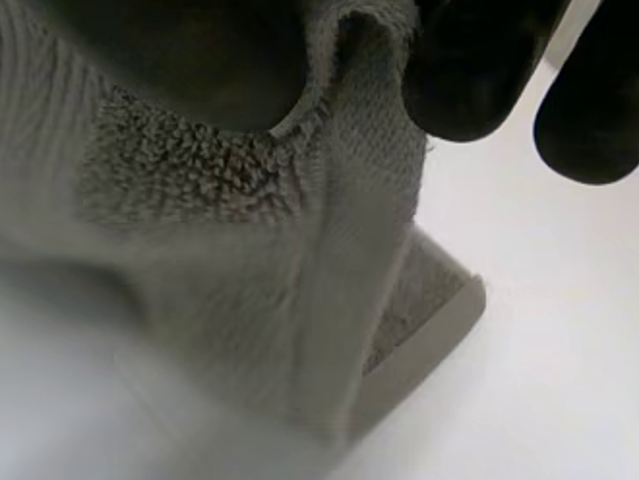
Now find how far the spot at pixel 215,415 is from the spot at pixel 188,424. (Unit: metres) Around 0.011 metres
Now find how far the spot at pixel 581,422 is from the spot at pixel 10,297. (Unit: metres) Around 0.269 metres
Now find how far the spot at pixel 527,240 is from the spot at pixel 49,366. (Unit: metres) Around 0.298 metres
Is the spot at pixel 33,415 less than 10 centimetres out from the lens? No
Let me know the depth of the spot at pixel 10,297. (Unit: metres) Around 0.269 metres
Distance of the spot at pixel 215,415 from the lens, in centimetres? Around 27.9 centimetres
